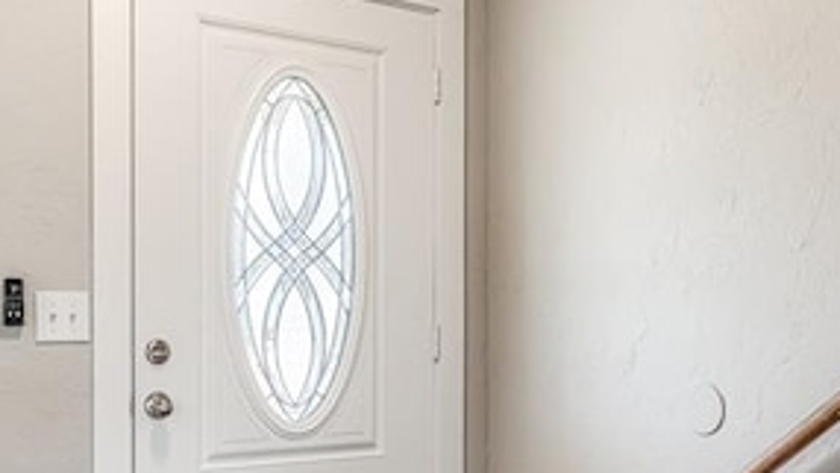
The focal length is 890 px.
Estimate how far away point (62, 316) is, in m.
2.219
